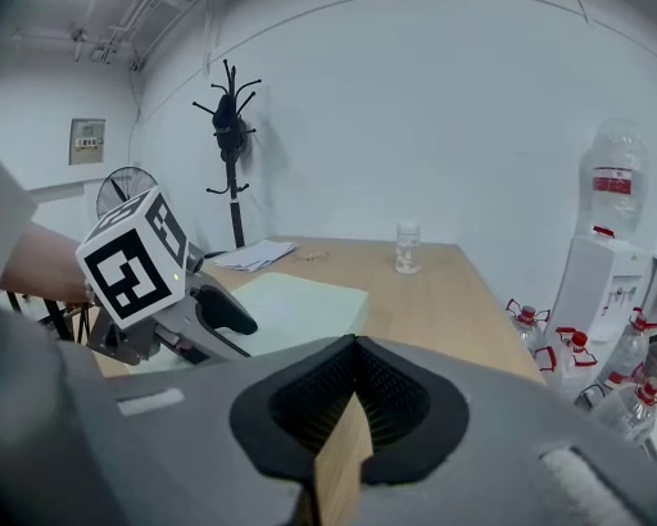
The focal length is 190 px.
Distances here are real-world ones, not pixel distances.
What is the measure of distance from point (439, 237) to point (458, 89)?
67.5 cm

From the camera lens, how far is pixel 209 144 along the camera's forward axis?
1.164m

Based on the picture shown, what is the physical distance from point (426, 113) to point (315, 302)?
86.2cm

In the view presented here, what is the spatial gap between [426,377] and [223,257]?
31.94 inches

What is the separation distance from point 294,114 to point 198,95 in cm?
104.8

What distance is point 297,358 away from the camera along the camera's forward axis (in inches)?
3.31

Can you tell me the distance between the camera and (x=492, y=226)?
65.5cm

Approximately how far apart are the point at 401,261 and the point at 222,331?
44.7 cm

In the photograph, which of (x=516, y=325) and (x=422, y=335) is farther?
(x=516, y=325)

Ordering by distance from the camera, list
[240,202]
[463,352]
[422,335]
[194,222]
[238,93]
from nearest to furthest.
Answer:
1. [463,352]
2. [422,335]
3. [238,93]
4. [240,202]
5. [194,222]

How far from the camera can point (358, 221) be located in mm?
910

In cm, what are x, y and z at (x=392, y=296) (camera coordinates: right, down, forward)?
(14.2, 7.9, 42.4)

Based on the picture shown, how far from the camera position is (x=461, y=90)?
50.9 cm

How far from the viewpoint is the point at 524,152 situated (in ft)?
1.591

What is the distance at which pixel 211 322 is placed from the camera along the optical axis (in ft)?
0.806

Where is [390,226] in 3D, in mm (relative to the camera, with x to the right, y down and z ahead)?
(286, -168, 853)

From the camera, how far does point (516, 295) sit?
690 mm

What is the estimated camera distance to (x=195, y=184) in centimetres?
135.0

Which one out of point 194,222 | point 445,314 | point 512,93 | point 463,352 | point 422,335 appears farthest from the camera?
point 194,222

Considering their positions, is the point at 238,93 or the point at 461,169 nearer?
the point at 461,169

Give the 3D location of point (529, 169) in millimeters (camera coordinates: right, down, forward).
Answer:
(834, -378, 500)

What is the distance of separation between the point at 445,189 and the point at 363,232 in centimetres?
42.9

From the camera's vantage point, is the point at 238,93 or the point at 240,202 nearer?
the point at 238,93
